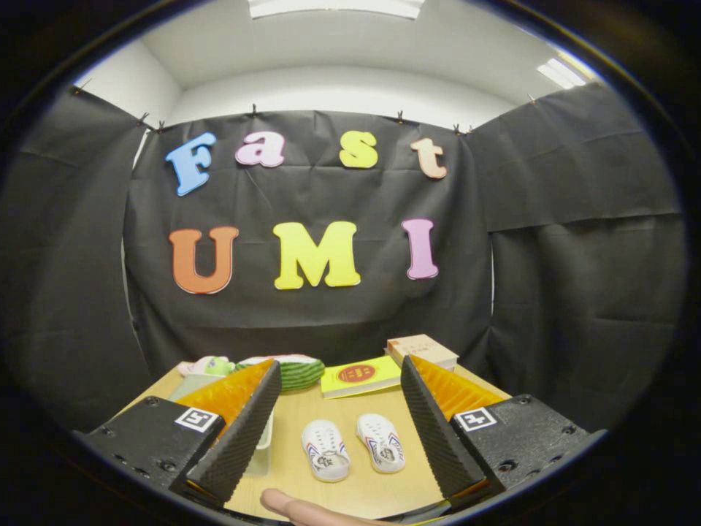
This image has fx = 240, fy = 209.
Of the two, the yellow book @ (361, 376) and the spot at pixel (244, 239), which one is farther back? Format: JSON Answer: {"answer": "spot at pixel (244, 239)"}
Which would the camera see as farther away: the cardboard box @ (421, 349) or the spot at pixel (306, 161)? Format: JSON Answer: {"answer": "spot at pixel (306, 161)"}
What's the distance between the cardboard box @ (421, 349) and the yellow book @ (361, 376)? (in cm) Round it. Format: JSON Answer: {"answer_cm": 24}
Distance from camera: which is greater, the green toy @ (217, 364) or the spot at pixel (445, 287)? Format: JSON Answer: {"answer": "spot at pixel (445, 287)"}
